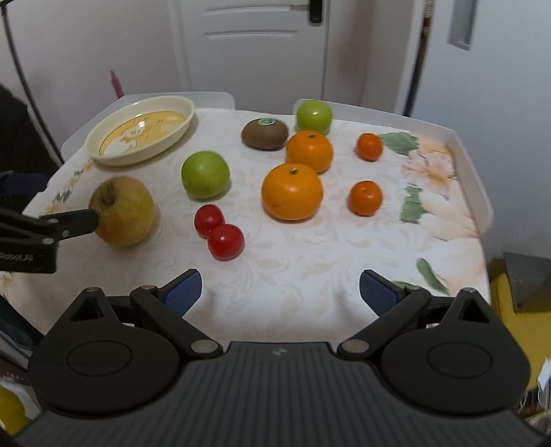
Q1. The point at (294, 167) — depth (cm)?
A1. roughly 24.6 cm

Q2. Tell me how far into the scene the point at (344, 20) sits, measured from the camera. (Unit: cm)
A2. roughly 88.6 cm

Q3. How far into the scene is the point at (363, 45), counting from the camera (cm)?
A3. roughly 95.4 cm

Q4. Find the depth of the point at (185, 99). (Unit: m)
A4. roughly 0.407 m

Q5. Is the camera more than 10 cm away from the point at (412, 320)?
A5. nope

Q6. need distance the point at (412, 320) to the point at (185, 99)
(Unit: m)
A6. roughly 0.462 m

